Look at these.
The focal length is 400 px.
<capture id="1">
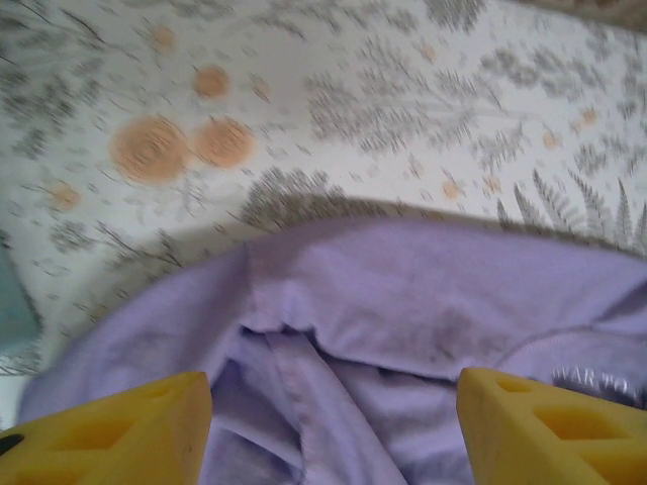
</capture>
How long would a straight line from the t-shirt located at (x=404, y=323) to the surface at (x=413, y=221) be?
Approx. 6.4 cm

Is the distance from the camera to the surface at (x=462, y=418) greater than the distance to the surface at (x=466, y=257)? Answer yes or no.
No

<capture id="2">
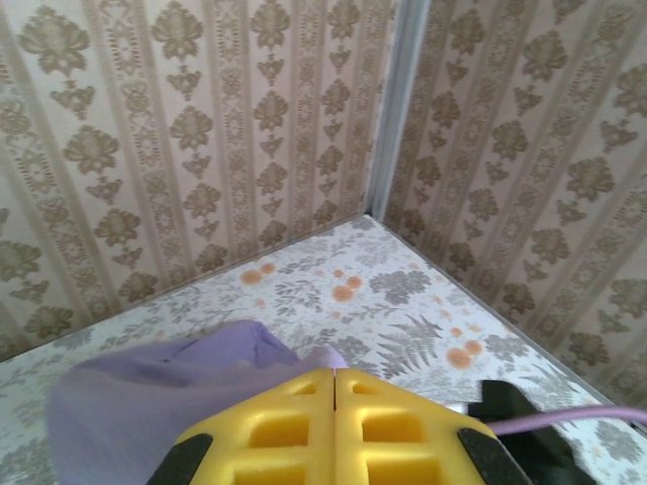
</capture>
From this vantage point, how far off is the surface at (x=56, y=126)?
Approx. 49.0 cm

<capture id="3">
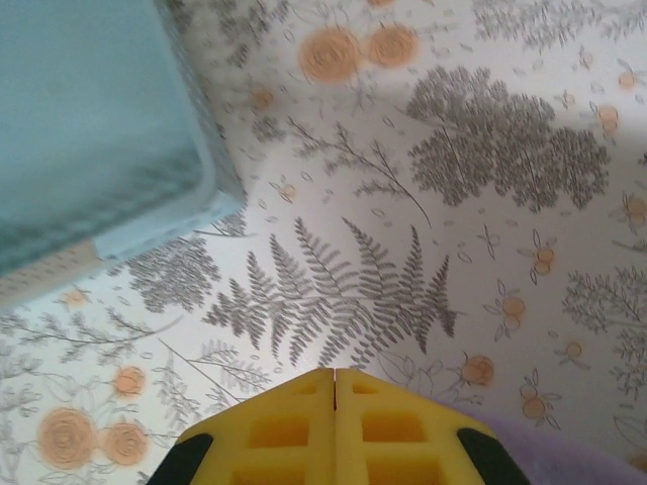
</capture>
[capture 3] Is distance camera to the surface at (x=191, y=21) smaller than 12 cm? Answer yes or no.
No

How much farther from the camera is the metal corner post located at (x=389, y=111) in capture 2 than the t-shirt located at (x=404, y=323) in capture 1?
59.3 cm

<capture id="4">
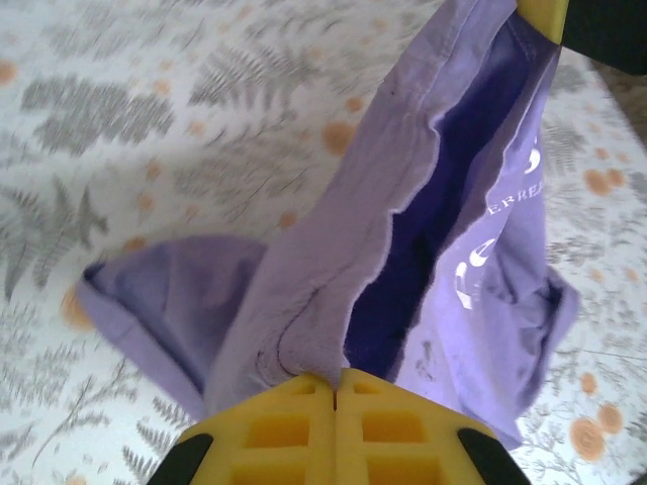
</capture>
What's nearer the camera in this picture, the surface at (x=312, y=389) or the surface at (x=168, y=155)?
The surface at (x=312, y=389)

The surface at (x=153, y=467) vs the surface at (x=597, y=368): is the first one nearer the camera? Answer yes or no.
Yes

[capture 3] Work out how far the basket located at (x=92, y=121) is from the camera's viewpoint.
Approx. 26.5 cm

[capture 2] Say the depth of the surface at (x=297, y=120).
Approx. 71.9 cm

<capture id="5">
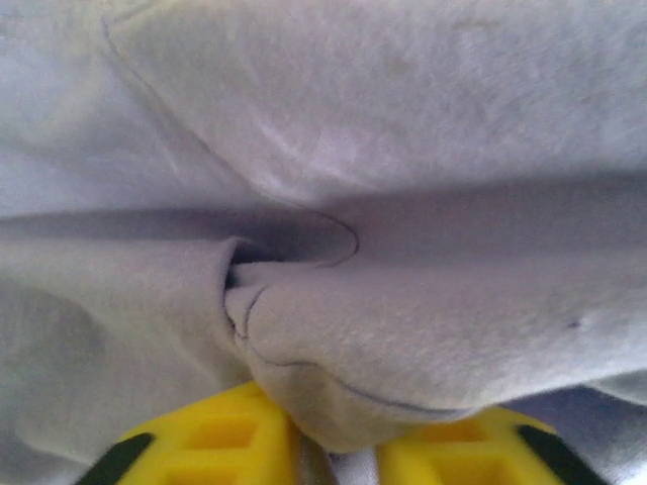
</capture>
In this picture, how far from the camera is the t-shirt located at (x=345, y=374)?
Approx. 5.8 cm

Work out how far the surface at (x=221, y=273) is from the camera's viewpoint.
Approx. 8.3 cm

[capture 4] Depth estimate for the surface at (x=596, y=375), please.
Approx. 42.1 cm

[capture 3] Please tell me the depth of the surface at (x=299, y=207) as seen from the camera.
Approx. 25.4 cm

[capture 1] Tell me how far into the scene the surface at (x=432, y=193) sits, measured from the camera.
Approx. 25.7 cm

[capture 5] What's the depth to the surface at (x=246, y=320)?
Approx. 7.1 cm

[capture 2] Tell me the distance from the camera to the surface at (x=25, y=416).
Approx. 54.2 cm

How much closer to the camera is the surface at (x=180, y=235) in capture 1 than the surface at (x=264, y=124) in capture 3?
3.6 cm

